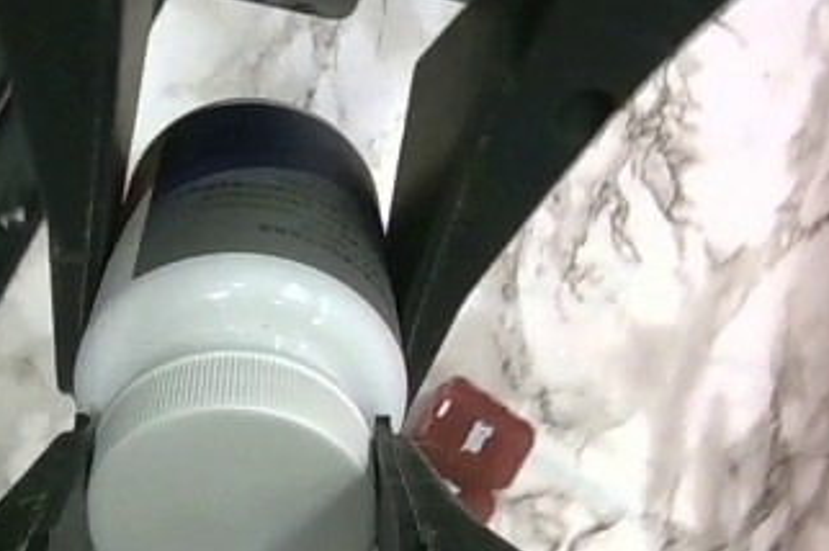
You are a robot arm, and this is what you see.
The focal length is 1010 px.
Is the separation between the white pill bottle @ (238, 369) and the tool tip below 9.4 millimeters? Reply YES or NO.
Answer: NO
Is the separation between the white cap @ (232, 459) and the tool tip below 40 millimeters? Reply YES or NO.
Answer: YES
